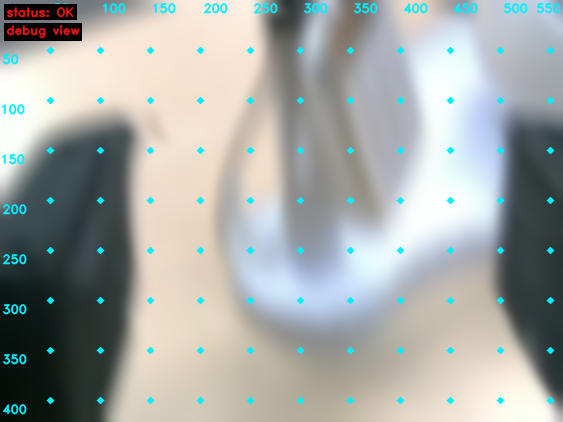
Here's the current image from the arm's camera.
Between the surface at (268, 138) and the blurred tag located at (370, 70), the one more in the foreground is the blurred tag located at (370, 70).
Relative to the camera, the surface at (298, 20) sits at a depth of 213 mm.
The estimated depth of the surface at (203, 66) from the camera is 384 mm.
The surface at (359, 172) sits 254 mm from the camera.
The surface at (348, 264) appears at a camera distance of 279 mm.
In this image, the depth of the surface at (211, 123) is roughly 353 mm.
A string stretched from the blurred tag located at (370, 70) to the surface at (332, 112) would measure 18 mm.
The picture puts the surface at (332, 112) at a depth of 235 mm.
